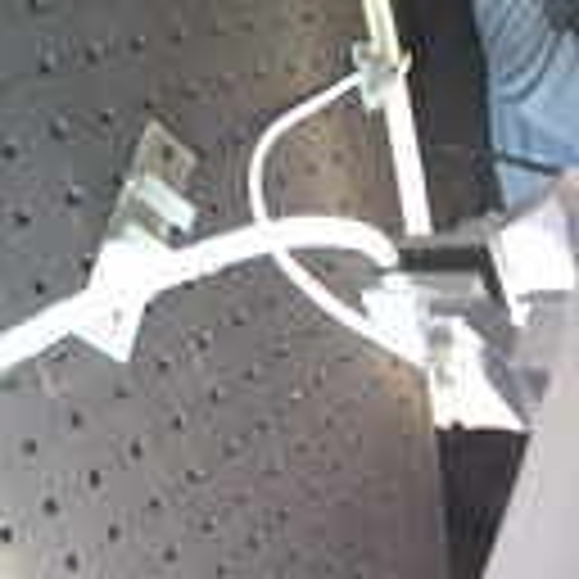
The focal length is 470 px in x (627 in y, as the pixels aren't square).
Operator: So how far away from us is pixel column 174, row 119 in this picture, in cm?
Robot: 23.9 centimetres or so.
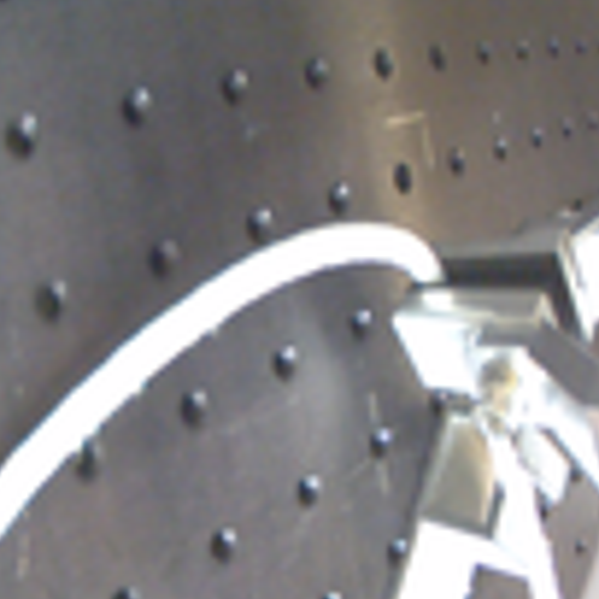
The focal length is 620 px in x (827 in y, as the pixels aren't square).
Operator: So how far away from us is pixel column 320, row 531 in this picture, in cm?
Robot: 14.8 centimetres or so.
